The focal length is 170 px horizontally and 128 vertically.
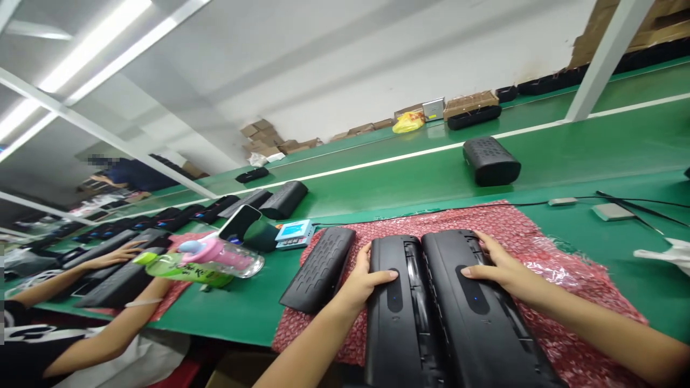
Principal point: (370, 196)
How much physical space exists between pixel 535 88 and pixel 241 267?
1774mm

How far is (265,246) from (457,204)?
595 mm

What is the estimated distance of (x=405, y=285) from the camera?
0.807ft

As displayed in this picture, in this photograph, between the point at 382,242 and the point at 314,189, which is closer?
the point at 382,242

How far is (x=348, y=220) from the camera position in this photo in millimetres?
542

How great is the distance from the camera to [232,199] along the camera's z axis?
100.6 centimetres

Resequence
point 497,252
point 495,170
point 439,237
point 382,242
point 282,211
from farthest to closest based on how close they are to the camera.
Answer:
point 282,211, point 495,170, point 382,242, point 439,237, point 497,252

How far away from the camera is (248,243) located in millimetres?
488

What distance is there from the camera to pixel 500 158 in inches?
16.67

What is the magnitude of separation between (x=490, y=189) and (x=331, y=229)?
465mm

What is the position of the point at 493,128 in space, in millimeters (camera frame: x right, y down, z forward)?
(655, -479, 905)

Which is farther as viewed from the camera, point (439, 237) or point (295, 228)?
point (295, 228)

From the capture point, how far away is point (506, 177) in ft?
1.454

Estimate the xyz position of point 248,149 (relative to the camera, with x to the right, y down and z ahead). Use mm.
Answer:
(-2770, -1418, 3824)

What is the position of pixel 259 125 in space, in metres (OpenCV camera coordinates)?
(-2.208, -1.854, 3.367)

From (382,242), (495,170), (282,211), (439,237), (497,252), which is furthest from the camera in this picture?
(282,211)

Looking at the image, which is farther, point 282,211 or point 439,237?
point 282,211

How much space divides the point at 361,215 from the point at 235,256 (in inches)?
14.35

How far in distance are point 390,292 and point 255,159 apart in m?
1.981

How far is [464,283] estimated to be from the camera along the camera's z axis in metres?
0.222

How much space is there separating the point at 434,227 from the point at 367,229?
179 mm

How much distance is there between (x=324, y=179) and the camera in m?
0.926

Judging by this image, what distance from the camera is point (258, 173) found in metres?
1.428
